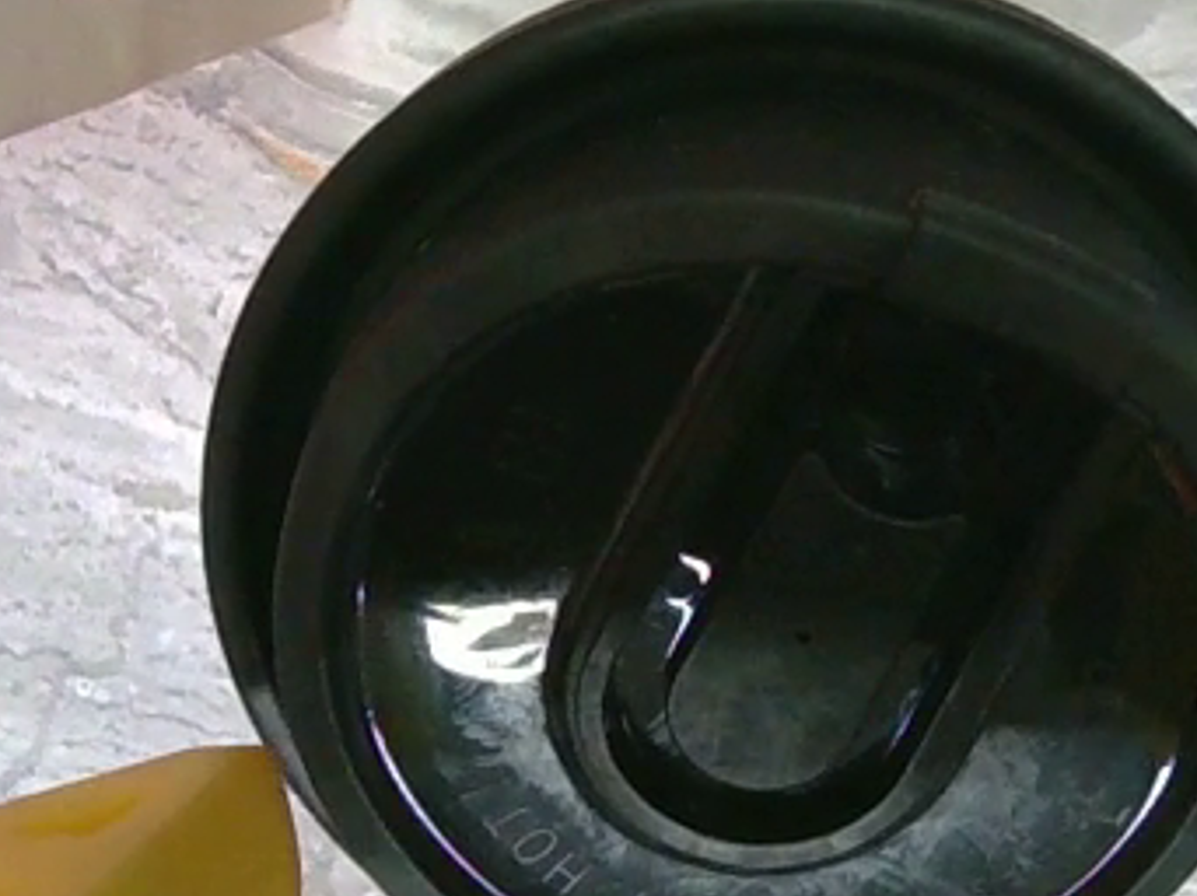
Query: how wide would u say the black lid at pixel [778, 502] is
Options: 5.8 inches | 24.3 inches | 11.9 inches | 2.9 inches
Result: 2.9 inches
